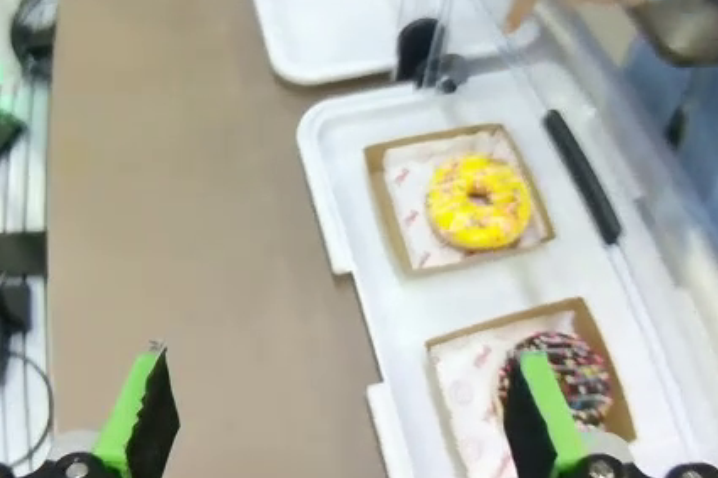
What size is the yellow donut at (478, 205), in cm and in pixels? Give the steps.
Actual span ~ 9.3 cm
Opposite edges: (428, 191), (529, 216)
Span in pixels = sqrt((529 - 428)**2 + (216 - 191)**2) = 104 px
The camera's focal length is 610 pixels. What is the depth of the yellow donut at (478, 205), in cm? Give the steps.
Distance = focal length * actual span / span in pixels = 610 * 9.3 / 104 = 54.5 cm
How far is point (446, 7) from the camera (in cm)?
49.9
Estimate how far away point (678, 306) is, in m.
0.292
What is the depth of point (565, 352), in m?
0.430
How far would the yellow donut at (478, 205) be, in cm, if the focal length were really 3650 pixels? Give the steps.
Distance = focal length * actual span / span in pixels = 3650 * 9.3 / 104 = 326.4 cm
